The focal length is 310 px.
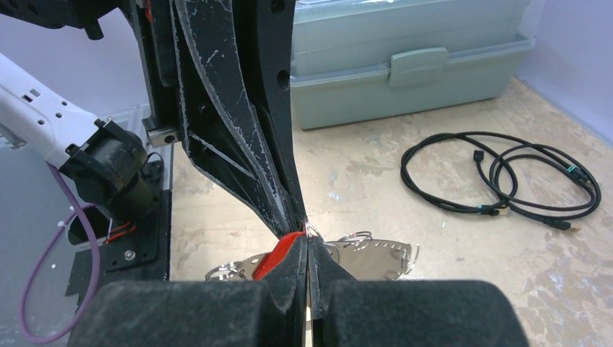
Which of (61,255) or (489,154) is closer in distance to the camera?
(61,255)

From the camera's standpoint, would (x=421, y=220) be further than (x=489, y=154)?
No

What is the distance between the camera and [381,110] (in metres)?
0.569

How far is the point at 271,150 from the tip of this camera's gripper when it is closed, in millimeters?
45

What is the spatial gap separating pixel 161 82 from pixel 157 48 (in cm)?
2.7

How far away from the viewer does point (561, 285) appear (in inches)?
14.49

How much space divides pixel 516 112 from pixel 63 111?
27.68 inches

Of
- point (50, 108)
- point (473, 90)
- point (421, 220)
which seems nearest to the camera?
point (50, 108)

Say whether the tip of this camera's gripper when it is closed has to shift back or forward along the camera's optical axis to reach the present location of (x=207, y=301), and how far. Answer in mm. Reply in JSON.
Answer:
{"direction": "back", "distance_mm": 115}

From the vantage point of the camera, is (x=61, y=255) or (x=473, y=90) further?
(x=473, y=90)

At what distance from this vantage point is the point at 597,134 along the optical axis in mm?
527

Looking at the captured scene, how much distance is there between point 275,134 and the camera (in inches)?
6.10

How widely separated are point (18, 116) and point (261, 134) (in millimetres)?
344

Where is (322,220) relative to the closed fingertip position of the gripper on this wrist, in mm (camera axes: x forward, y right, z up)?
(306, 17, -36)

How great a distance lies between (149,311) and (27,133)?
0.434 metres

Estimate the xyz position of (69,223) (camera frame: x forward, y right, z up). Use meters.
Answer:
(0.478, -0.375, -0.070)

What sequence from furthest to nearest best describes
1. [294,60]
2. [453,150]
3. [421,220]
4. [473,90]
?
[473,90]
[453,150]
[294,60]
[421,220]

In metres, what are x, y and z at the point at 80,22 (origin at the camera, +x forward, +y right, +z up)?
(0.199, -0.149, 0.099)

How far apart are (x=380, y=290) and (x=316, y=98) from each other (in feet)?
1.675

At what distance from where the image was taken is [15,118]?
0.331 metres

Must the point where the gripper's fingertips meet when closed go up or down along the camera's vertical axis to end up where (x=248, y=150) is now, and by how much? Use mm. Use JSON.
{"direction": "up", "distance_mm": 39}

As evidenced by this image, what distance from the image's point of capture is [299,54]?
1.567 ft

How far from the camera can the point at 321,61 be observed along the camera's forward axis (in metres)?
0.490

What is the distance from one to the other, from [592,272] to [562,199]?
0.111 metres

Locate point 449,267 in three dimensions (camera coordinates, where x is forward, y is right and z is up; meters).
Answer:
(0.393, 0.172, -0.113)

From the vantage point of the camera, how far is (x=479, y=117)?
0.575 m

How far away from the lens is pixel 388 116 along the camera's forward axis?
23.03 inches
